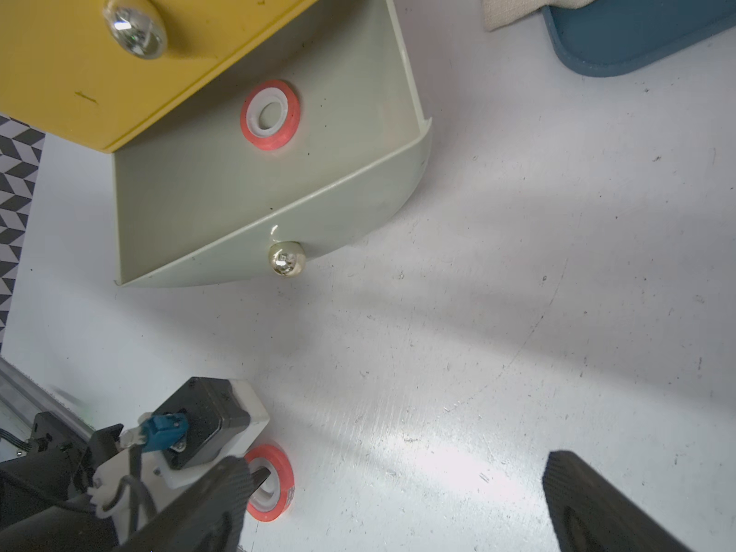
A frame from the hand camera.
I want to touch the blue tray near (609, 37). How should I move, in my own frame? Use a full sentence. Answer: The arm brings its fingertips to the blue tray by translating the gripper 0.136 meters right, 0.131 meters up and 0.168 meters forward.
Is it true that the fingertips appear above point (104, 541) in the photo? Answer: Yes.
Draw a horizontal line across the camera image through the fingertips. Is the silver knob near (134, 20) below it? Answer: No.
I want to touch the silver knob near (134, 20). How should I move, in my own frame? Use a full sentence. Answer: The arm brings its fingertips to the silver knob near (134, 20) by translating the gripper 0.107 meters left, 0.124 meters up and 0.101 meters forward.
